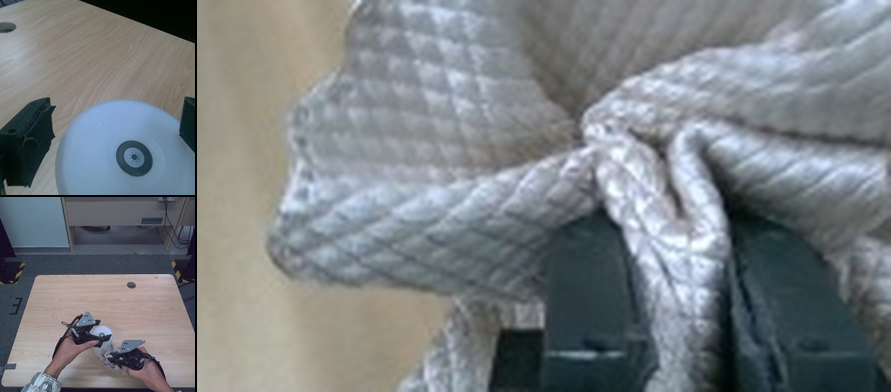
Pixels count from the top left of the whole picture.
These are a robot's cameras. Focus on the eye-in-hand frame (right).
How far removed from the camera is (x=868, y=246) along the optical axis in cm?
9.4

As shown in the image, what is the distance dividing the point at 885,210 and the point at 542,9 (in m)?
0.043

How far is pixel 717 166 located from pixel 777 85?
0.036ft

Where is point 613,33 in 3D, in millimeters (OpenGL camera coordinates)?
(8, 18, -98)

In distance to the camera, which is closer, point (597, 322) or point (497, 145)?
point (597, 322)

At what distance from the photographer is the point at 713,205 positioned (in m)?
0.092

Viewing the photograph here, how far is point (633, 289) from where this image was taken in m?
0.086

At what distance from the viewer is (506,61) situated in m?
0.097

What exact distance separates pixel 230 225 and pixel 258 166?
16mm

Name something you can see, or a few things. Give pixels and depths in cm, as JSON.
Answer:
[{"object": "bunched cloth", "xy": [709, 110], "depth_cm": 9.6}]

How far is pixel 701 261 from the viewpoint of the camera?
8.9 cm

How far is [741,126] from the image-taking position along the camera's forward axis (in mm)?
96

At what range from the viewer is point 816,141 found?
0.309ft

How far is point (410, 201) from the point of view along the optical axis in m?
0.096

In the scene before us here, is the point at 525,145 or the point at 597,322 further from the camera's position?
the point at 525,145

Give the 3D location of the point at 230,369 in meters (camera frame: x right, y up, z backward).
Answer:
(-0.059, -0.033, -0.167)

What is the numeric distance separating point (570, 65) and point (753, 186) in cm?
2.5
